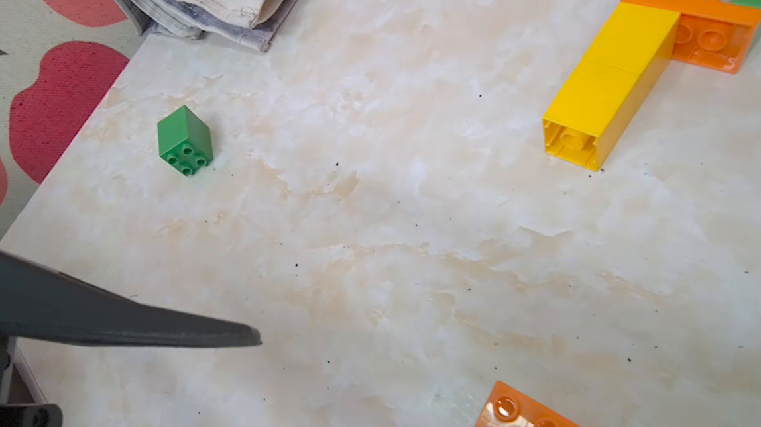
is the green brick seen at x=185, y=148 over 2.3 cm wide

Yes

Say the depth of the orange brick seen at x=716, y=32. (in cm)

Roughly 22.8 cm

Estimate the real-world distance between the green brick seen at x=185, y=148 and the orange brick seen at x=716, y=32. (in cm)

Roughly 36.1 cm

